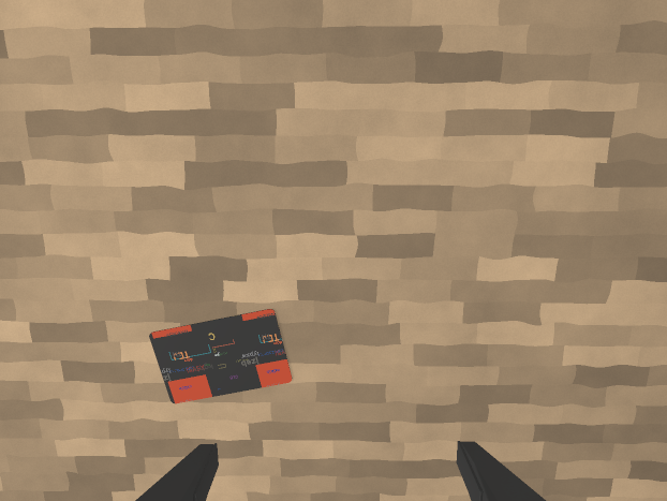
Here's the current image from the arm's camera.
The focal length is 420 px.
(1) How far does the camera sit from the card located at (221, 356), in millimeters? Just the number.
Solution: 283
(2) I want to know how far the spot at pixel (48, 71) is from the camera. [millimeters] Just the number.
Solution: 245
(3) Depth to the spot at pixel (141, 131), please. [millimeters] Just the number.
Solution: 252
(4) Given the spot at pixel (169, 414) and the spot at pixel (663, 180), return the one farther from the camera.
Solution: spot at pixel (169, 414)
